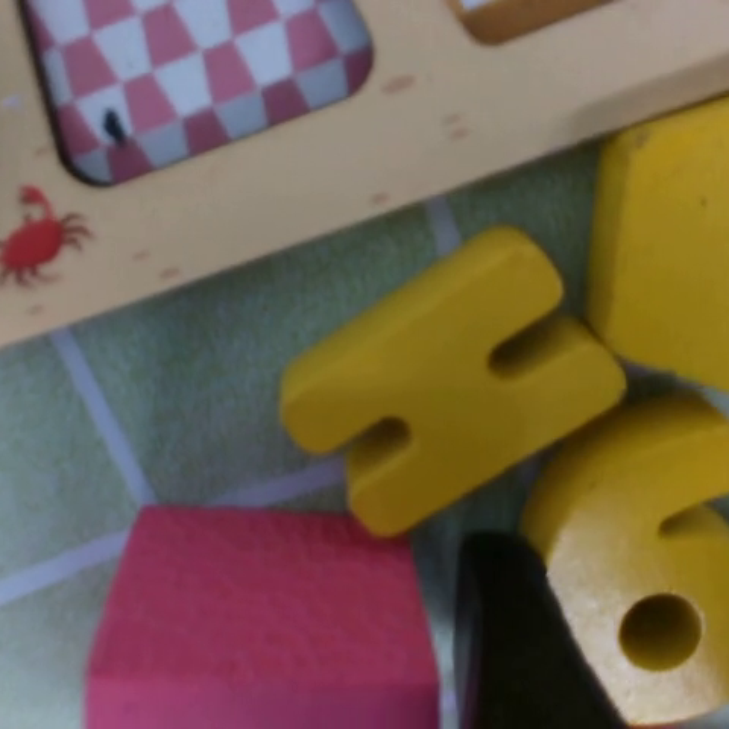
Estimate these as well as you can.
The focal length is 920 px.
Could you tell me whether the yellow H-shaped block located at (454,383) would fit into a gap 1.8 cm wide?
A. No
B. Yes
A.

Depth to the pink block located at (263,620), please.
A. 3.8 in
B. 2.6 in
A.

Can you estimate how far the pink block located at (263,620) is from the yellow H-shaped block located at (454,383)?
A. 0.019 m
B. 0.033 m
B.

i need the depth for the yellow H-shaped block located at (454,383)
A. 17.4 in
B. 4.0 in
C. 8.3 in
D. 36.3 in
B.

